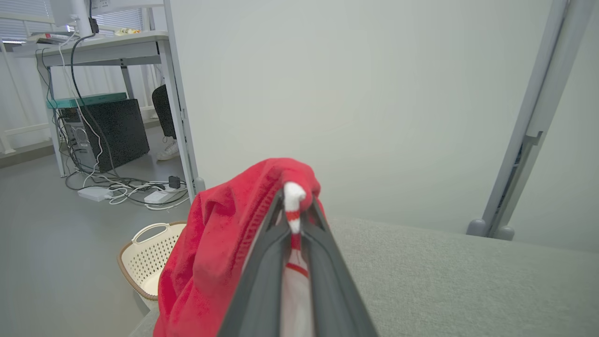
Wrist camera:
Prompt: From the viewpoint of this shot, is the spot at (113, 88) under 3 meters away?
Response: Yes

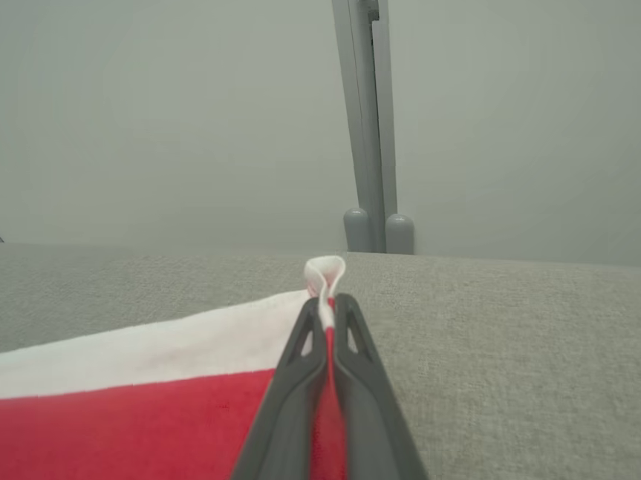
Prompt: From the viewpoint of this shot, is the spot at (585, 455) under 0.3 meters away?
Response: Yes

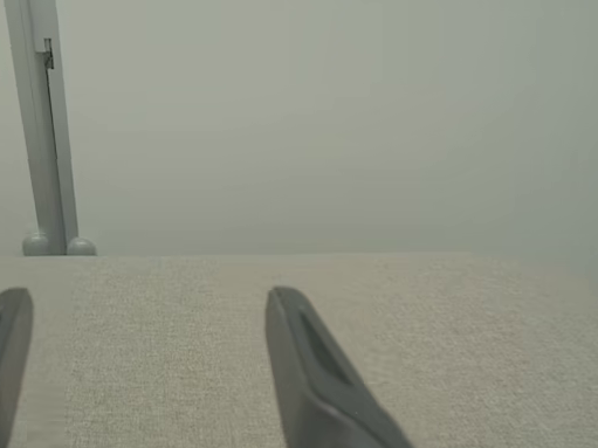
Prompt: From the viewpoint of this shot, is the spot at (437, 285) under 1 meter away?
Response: Yes

